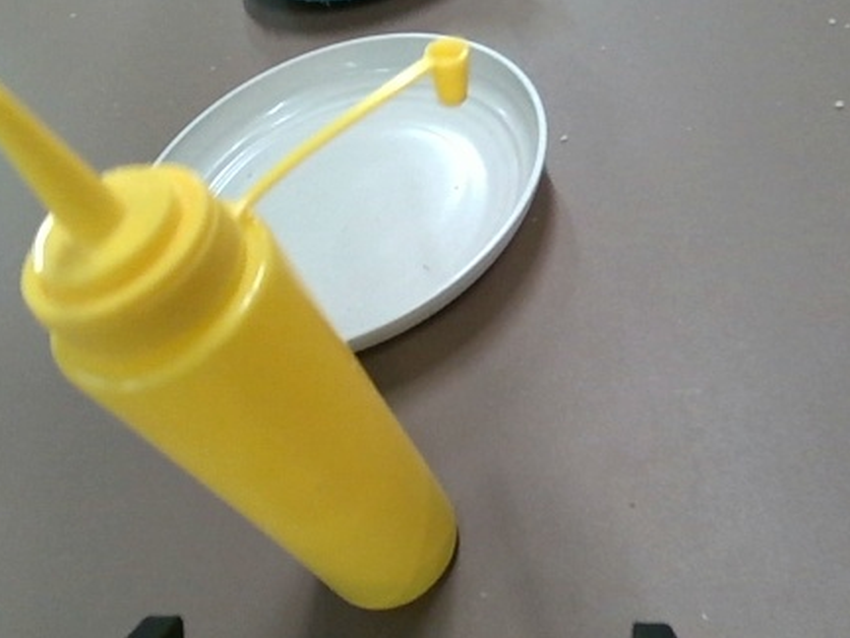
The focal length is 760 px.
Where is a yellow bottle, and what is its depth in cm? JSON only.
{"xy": [174, 308], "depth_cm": 12.8}
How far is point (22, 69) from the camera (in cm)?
52.5
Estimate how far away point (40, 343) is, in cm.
35.6
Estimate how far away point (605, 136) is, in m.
0.339
